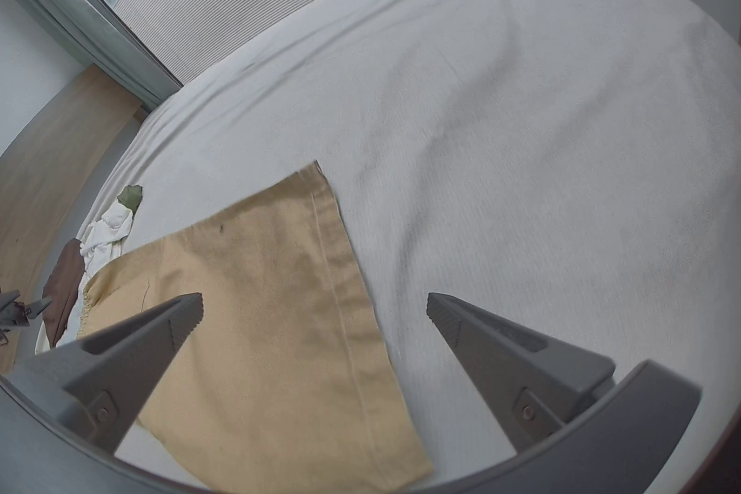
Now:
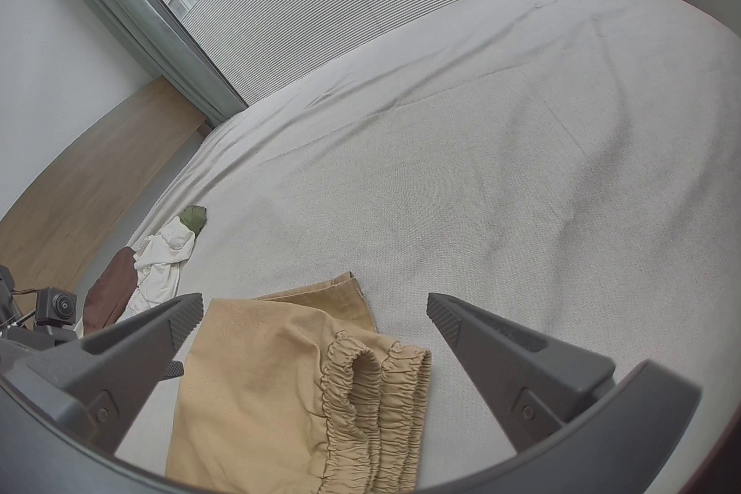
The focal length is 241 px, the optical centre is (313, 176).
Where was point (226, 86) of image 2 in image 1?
[160, 68]
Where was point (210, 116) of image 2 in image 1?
[146, 100]
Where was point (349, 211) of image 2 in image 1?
[255, 161]
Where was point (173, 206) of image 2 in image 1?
[114, 192]
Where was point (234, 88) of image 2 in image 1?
[168, 70]
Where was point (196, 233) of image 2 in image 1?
[133, 210]
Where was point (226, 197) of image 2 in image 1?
[158, 172]
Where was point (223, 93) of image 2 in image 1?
[157, 75]
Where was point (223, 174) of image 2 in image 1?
[157, 152]
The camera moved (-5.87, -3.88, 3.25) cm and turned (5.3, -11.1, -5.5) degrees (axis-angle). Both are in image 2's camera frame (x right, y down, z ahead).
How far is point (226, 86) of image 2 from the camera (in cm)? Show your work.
Same point in image 1: (160, 68)
Lens distortion: too large to triangulate
Estimated depth ≈ 124.7 cm
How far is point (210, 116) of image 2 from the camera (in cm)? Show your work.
Same point in image 1: (146, 100)
Lens distortion: too large to triangulate
Estimated depth ≈ 135.9 cm
